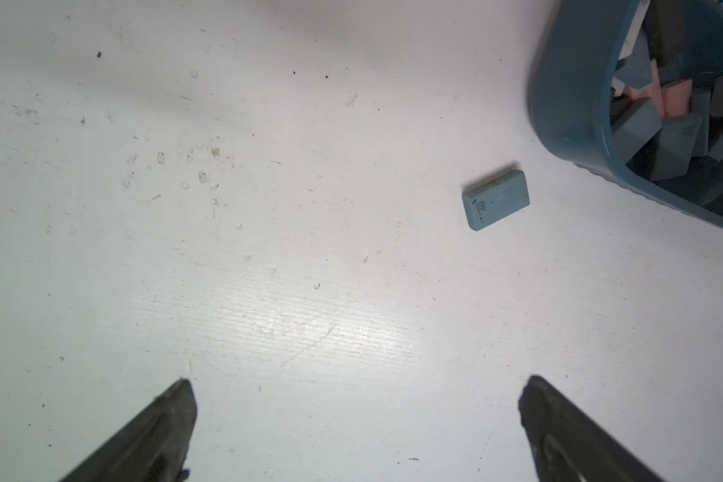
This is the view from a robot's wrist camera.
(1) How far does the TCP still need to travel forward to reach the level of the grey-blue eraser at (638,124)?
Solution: 6.4 in
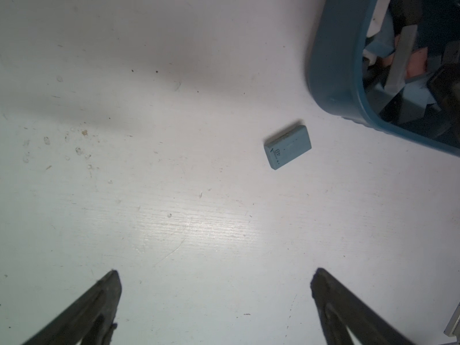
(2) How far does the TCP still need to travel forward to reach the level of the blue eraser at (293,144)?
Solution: 4.7 in
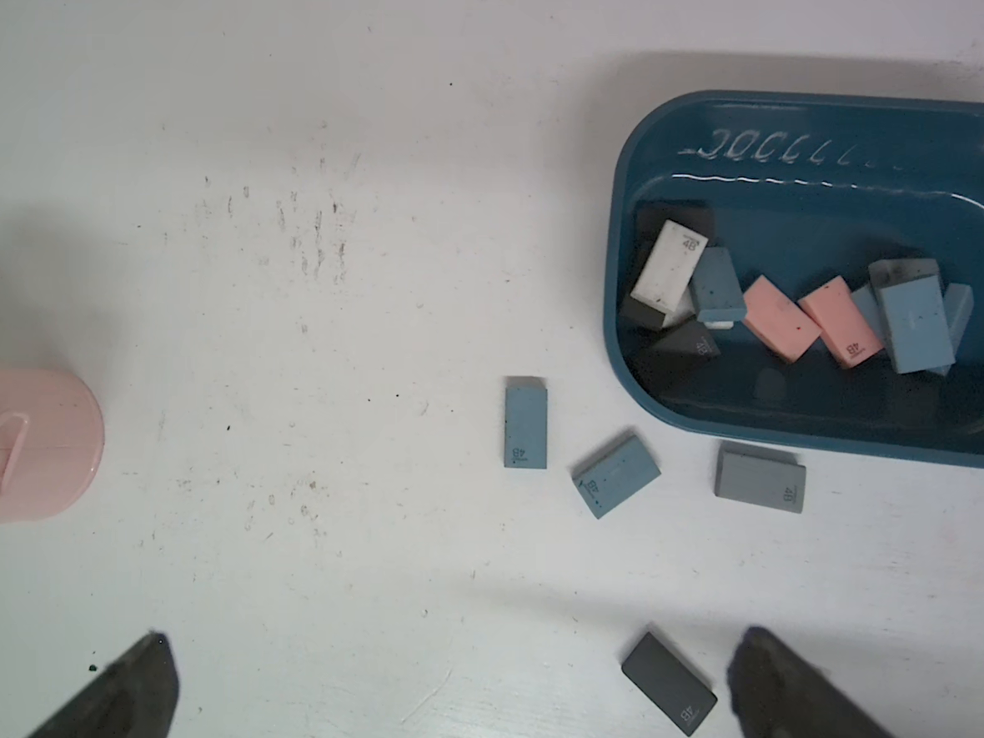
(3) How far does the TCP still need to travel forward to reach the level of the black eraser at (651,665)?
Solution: 5.4 in
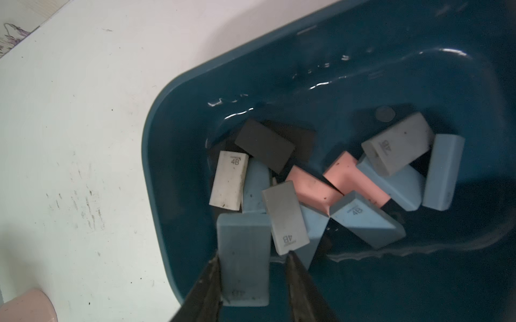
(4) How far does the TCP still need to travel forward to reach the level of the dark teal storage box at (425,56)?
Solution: 3.1 in
